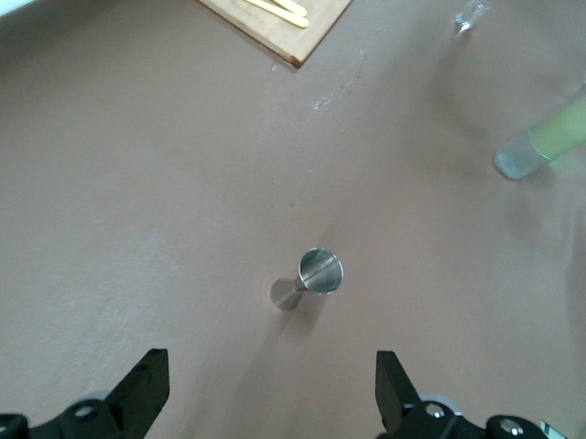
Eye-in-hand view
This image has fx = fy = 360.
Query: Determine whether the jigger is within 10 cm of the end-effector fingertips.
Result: No
